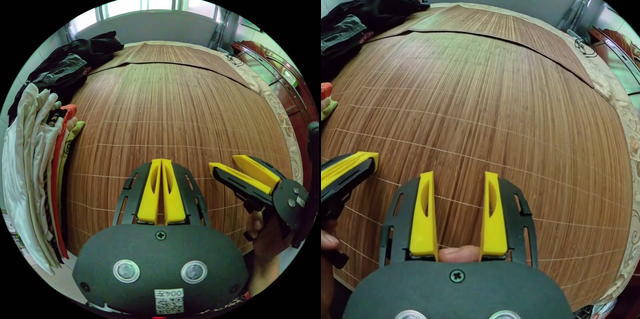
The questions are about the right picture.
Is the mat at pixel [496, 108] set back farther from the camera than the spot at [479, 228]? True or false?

true

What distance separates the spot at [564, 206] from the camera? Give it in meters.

around 0.220 m

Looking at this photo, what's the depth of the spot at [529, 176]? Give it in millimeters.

around 223 mm

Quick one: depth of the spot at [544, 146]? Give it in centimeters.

around 25.0 cm

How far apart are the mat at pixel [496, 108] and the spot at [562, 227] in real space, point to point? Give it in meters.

around 0.276 m

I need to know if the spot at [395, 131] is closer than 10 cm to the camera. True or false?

false

